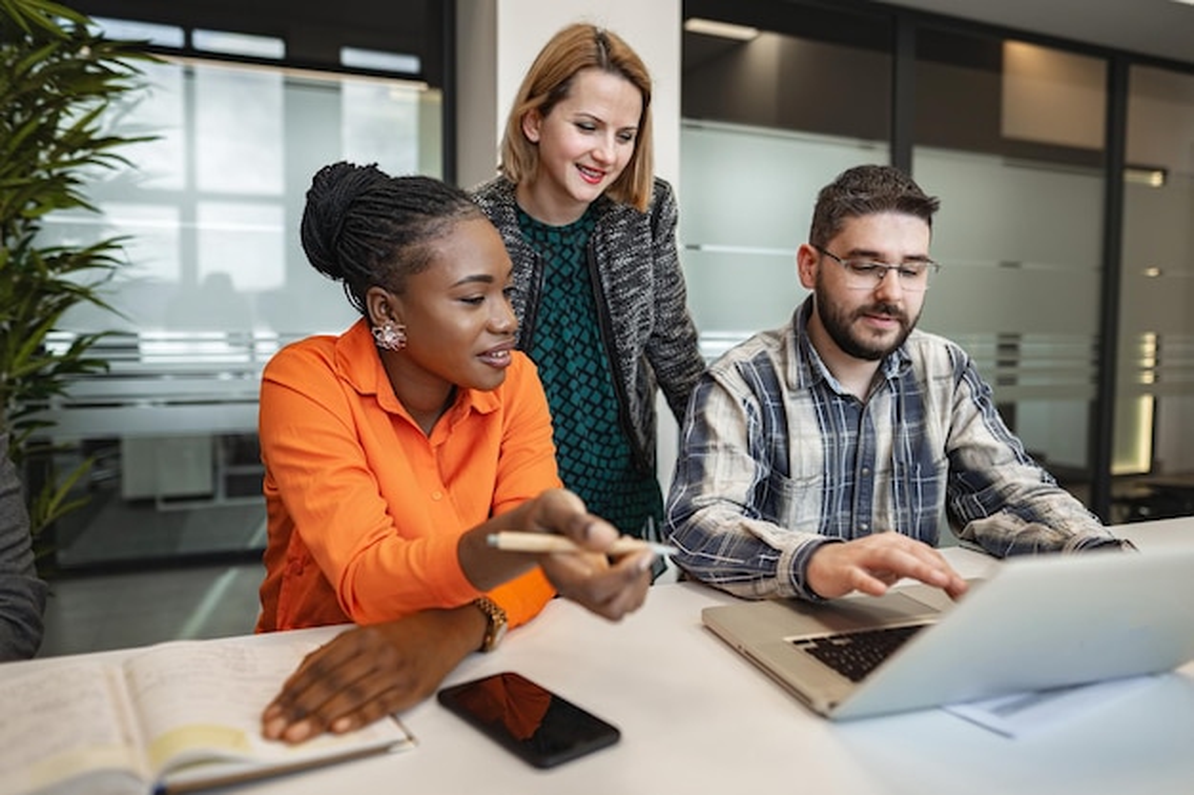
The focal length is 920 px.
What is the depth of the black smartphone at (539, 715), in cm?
87.3
